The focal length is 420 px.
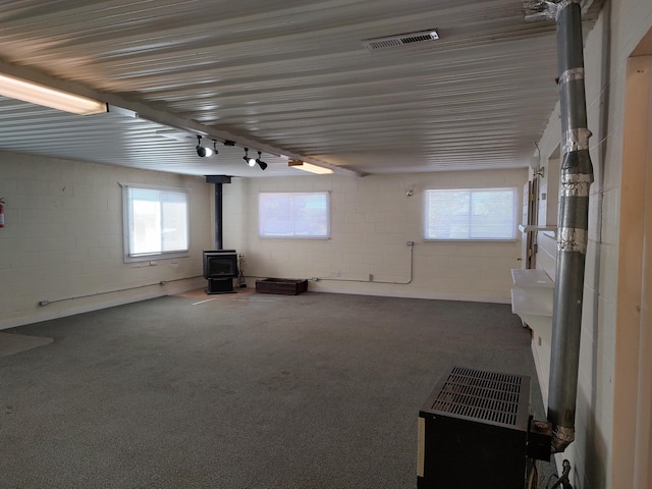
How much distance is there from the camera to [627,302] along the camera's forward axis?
4.29 feet

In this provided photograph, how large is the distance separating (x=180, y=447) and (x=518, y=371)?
3.02m

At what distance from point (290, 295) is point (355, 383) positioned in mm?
4480

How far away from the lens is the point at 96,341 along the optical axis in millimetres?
4934

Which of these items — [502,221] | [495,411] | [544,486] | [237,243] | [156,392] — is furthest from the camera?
[237,243]

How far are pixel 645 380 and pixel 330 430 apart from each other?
6.55 feet

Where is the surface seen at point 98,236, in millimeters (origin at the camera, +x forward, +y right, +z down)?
(6770, -3690, -124)

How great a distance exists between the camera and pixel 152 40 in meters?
2.19

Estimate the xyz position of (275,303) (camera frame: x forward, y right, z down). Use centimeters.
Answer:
(732, -88, 103)

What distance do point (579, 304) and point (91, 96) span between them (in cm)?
325

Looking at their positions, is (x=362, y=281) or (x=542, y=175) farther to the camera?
(x=362, y=281)

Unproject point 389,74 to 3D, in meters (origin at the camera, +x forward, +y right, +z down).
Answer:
(2.71, 0.41, -1.10)

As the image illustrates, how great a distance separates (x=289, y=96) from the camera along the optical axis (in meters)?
3.13

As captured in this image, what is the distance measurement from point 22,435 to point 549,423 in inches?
123

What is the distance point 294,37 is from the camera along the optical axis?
215 cm

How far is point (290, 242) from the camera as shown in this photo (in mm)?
8742

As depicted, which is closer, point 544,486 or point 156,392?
point 544,486

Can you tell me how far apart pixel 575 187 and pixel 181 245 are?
7.97 metres

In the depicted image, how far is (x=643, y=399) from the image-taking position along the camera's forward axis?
1.30m

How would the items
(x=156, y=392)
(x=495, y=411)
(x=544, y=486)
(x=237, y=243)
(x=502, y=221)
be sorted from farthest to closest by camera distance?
(x=237, y=243)
(x=502, y=221)
(x=156, y=392)
(x=544, y=486)
(x=495, y=411)

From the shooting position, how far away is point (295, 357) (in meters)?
4.36

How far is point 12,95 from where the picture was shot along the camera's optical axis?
9.15 ft
